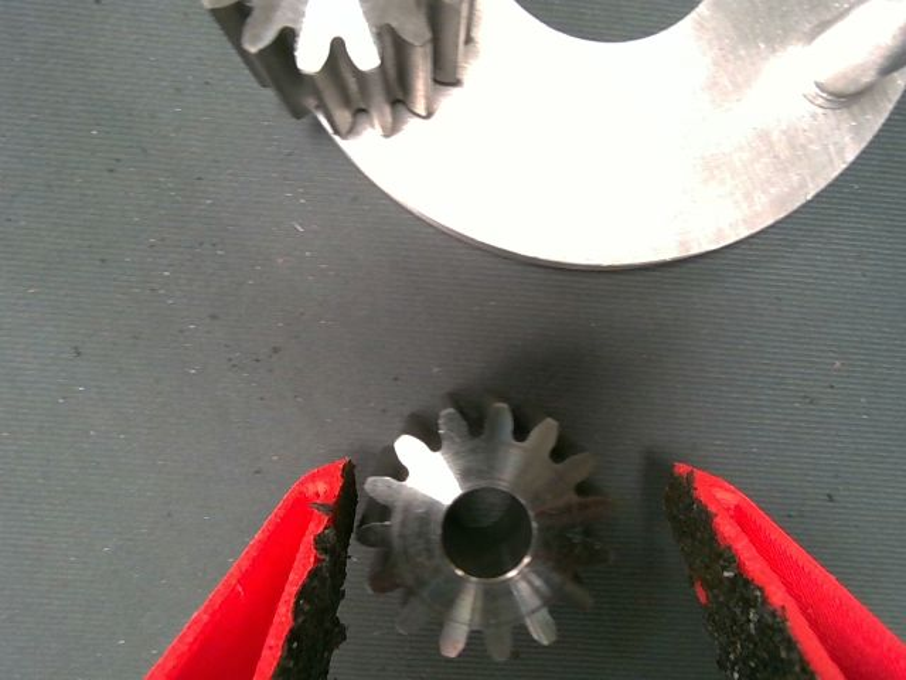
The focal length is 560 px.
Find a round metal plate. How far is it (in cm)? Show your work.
Location: (637, 170)
Opposite edges: (357, 133), (874, 133)
Size in pixels = 874 - 357 = 517 px
Real size ≈ 10.4 cm
Distance = focal length × real size / size in pixels = 560 × 10.4 / 517 = 11.3 cm
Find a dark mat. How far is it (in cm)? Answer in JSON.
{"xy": [143, 284], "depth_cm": 11.2}
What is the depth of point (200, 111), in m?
0.11
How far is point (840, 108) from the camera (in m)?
0.11
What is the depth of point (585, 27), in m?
0.11
